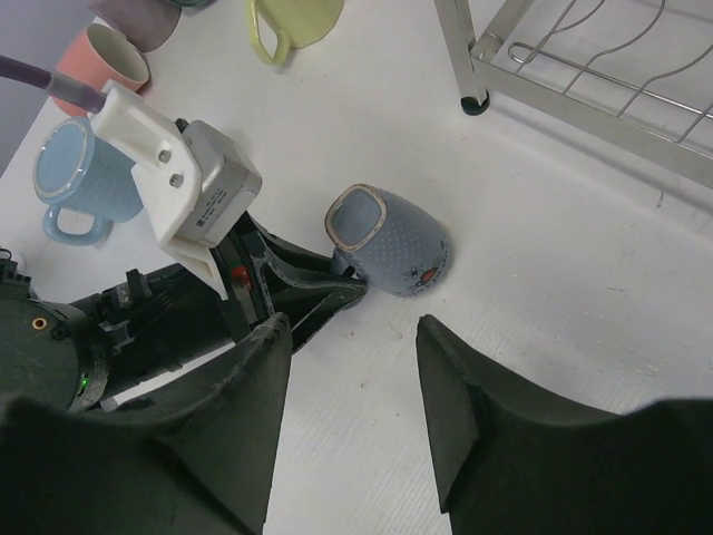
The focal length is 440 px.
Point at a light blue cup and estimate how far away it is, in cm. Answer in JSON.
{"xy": [82, 175], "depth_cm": 44.3}
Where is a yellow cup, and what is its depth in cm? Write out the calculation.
Location: (301, 22)
Endpoints: (248, 32), (328, 32)
Apparent size = 328 - 248 = 80 px
True size: about 8.4 cm
Depth = focal length * true size / apparent size = 440 * 8.4 / 80 = 46.2 cm
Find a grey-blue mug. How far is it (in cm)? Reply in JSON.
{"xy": [392, 242], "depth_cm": 27.9}
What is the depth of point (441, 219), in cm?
35.3
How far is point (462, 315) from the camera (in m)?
0.328
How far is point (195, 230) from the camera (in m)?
0.186
